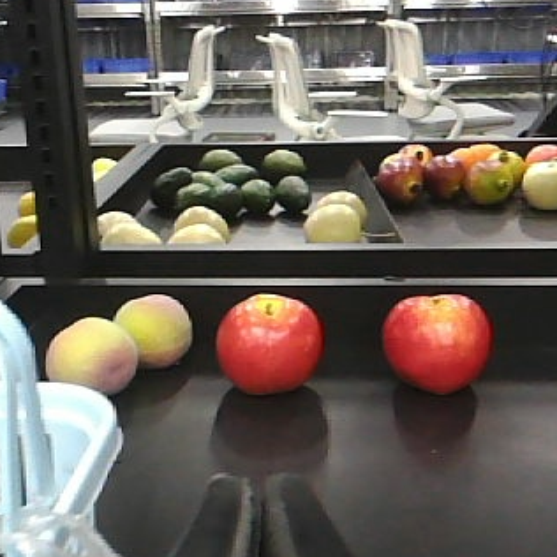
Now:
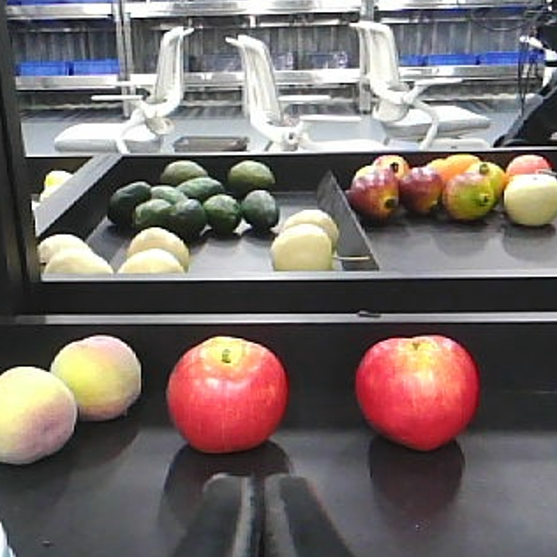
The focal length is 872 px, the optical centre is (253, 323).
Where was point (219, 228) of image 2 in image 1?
[254, 210]
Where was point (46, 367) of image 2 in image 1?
[110, 318]
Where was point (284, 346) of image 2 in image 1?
[319, 304]
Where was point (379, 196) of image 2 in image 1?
[405, 181]
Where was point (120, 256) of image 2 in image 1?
[165, 233]
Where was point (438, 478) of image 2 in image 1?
[454, 416]
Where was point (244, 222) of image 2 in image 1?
[277, 206]
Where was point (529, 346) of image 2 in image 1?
[538, 307]
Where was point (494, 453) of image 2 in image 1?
[504, 398]
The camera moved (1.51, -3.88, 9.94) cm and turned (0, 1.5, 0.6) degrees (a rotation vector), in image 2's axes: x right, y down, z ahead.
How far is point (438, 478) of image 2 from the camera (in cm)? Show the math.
Same point in image 1: (454, 416)
Lens distortion: small
Corrected for the turn = (454, 416) rotated by (0, -1.5, -0.6) degrees = (431, 413)
Shift in y = 413 − 478 = -65 px
Pixels from centre = 413 − 323 = 90 px
Depth = (focal length × move down − pixels from centre × move ahead) / shift = (872 × (-3.88) − 90 × 9.94) / (-65) = (-3383.36 − 894.6) / (-65) = -4277.96 / (-65) = 65.8 cm
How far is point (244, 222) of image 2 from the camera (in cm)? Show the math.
Same point in image 1: (277, 206)
Lens distortion: small
Corrected for the turn = (277, 206) rotated by (0, -1.5, -0.6) degrees = (253, 206)
Shift in y = 206 − 222 = -16 px
Pixels from centre = 206 − 323 = -117 px
Depth = (focal length × move down − pixels from centre × move ahead) / shift = (872 × (-3.88) − (-117) × 9.94) / (-16) = (-3383.36 − (-1162.98)) / (-16) = -2220.38 / (-16) = 138.8 cm
